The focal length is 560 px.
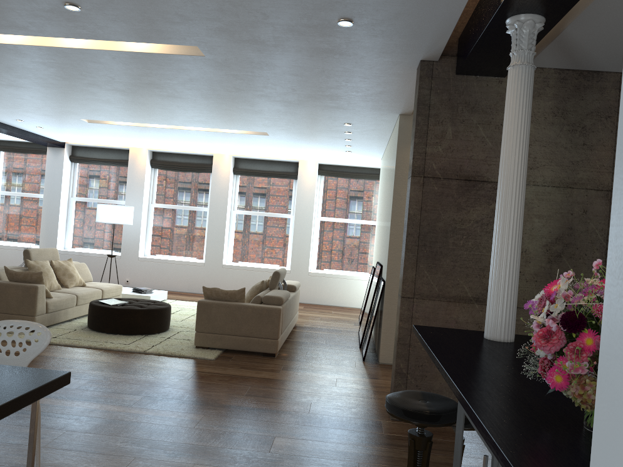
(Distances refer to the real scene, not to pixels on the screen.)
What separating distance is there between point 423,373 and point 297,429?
1.15 meters

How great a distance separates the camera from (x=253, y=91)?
242 inches

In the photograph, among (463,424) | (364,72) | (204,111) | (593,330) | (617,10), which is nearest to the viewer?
(593,330)

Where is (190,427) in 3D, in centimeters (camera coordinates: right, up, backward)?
(-89, -142, -408)

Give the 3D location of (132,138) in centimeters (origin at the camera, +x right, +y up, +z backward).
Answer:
(-339, 179, -1056)

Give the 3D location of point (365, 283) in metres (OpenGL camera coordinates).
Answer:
(1.13, -1.05, -11.64)

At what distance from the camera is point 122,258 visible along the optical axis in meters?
12.0

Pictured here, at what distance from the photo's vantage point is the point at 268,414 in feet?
14.8

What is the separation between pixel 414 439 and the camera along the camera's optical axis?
2774 mm

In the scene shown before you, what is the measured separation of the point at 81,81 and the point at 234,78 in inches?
77.7

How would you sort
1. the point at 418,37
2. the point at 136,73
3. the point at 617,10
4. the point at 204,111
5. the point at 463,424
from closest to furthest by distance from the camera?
1. the point at 463,424
2. the point at 617,10
3. the point at 418,37
4. the point at 136,73
5. the point at 204,111

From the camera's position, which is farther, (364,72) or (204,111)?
(204,111)

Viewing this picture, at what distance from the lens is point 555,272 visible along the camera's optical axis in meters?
4.52

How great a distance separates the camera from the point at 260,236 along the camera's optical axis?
12.1 metres

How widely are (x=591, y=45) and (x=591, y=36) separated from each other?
0.18m

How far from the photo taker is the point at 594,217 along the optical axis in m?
4.50

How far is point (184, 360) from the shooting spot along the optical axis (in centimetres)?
606

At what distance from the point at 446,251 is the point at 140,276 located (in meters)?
8.85

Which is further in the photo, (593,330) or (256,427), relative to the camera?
(256,427)

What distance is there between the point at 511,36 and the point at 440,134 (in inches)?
42.1

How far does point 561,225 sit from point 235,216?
851 centimetres

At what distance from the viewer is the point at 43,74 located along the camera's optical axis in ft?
20.2

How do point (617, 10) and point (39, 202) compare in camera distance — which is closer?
point (617, 10)
